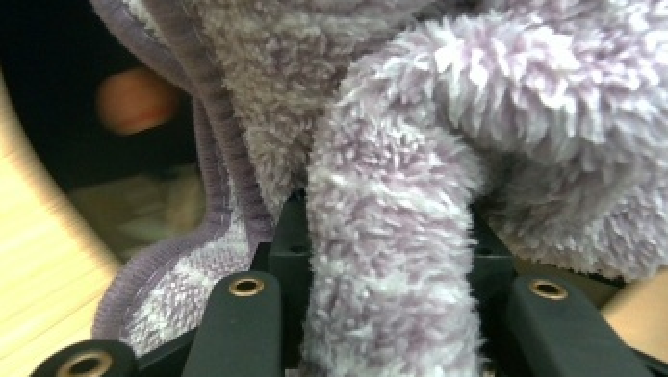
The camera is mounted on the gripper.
nearer the camera? pixel [212, 66] or pixel [370, 360]

pixel [370, 360]

How much distance separates the camera from pixel [199, 368]?

approx. 2.1in

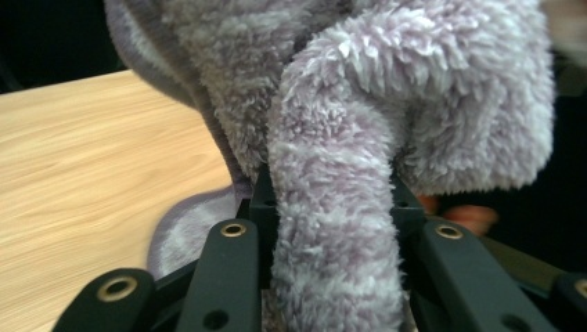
nearer the camera? pixel [100, 18] or pixel [371, 306]

pixel [371, 306]

How much distance separates the camera from pixel [301, 87]?

approx. 2.8in

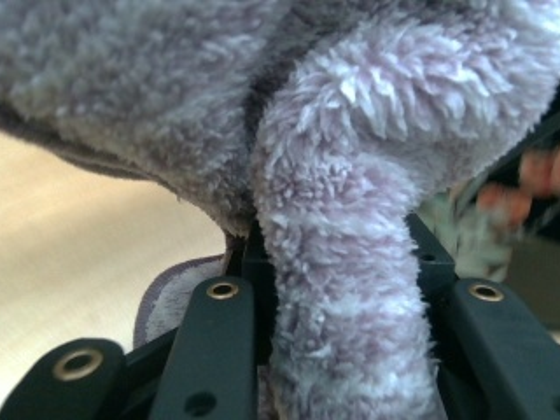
nearer the camera? pixel [520, 277] or pixel [543, 161]

pixel [543, 161]

How much distance separates the camera from pixel [450, 114]?

approx. 2.3in

